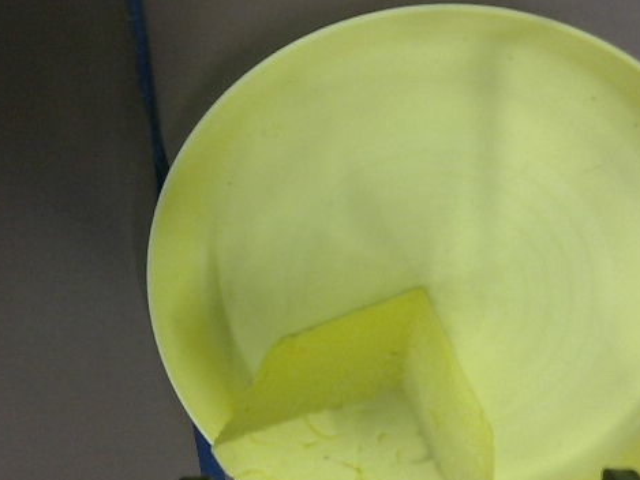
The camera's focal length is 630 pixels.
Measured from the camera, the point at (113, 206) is 22.8 centimeters away.
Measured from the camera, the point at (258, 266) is 21.9 centimeters away.
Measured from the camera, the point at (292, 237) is 21.3 centimeters away.
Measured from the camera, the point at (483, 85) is 18.1 centimeters away.
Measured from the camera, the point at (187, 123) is 21.2 centimeters away.
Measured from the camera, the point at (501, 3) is 17.8 centimeters away.
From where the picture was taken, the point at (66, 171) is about 22.8 centimeters away.
